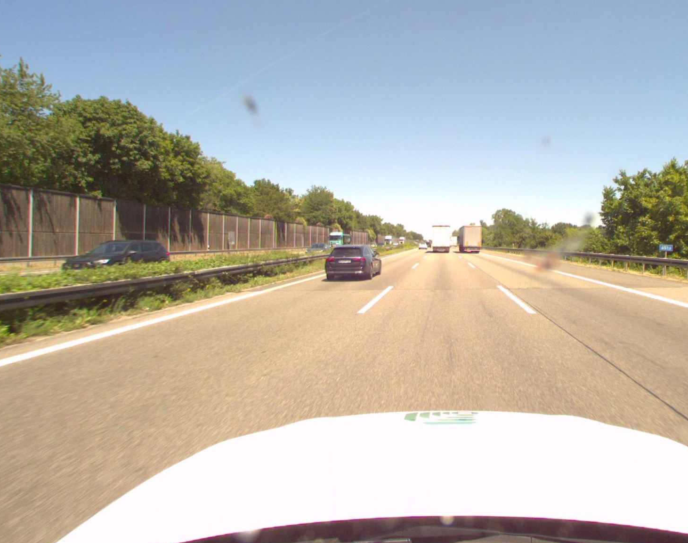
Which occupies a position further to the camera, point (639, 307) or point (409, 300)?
point (409, 300)

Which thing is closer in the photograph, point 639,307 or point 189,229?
point 639,307

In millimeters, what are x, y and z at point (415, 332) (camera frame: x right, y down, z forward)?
(1254, 1027, 7730)

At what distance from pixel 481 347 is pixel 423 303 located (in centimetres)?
477

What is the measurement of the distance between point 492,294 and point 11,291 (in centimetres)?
1051

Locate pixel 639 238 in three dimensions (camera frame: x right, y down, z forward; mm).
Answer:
(17934, -1859, 24758)

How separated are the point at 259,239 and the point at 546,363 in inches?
2825

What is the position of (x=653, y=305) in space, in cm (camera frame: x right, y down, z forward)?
(710, 82, 939)

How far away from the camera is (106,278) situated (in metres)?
11.1

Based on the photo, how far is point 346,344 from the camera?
7.10 m

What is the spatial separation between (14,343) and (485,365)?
7674 millimetres

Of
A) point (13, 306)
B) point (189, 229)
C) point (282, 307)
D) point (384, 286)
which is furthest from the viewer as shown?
point (189, 229)

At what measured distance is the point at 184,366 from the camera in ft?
21.0

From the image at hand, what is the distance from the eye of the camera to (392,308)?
34.5ft

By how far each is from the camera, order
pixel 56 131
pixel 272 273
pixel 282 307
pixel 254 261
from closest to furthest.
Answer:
pixel 282 307 < pixel 254 261 < pixel 272 273 < pixel 56 131

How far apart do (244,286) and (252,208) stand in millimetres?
57993

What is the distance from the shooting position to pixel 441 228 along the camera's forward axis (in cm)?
6361

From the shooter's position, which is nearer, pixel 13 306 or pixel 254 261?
pixel 13 306

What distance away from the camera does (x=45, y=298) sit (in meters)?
9.72

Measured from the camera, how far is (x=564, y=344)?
252 inches

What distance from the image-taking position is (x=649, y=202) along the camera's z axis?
2472 cm

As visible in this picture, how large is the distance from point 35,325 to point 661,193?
1231 inches

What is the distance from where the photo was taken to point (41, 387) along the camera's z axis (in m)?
5.77
